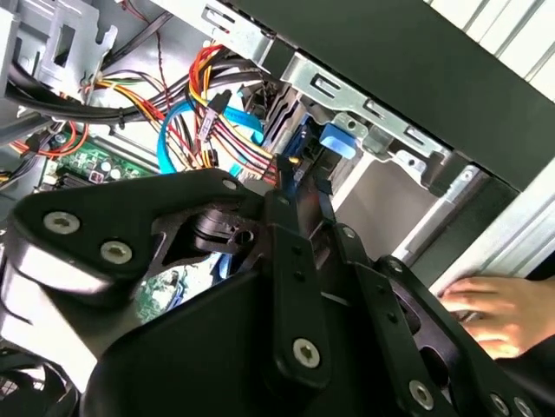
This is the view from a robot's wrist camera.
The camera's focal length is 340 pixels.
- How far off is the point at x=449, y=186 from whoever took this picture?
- About 161 millimetres.
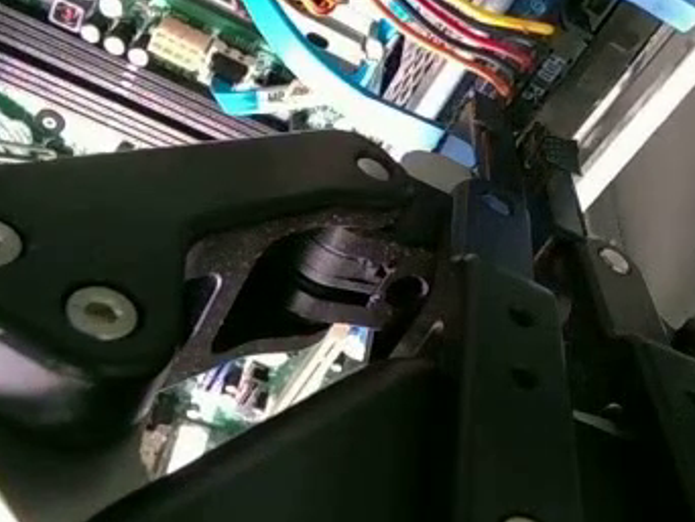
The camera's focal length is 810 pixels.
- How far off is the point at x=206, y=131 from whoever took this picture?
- About 340 millimetres.
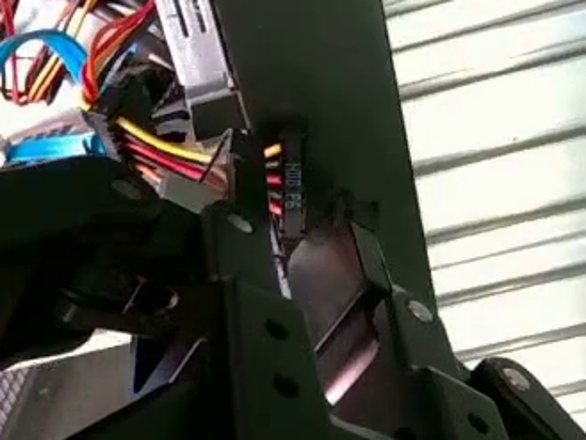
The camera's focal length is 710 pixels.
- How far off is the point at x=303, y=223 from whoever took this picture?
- About 161 millimetres.
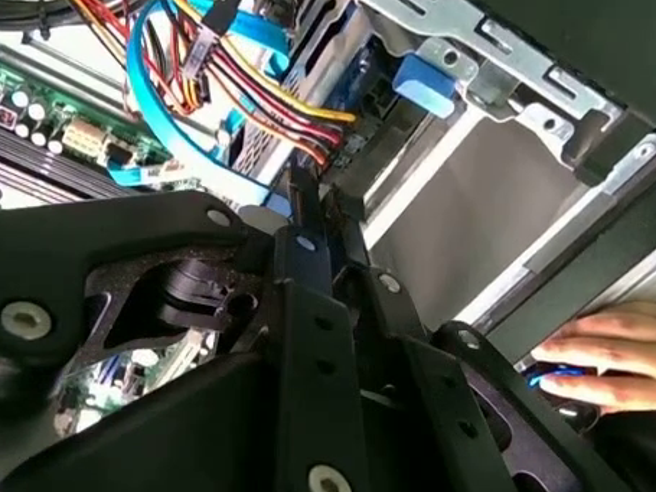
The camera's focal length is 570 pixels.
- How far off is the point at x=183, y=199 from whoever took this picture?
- About 109 millimetres.
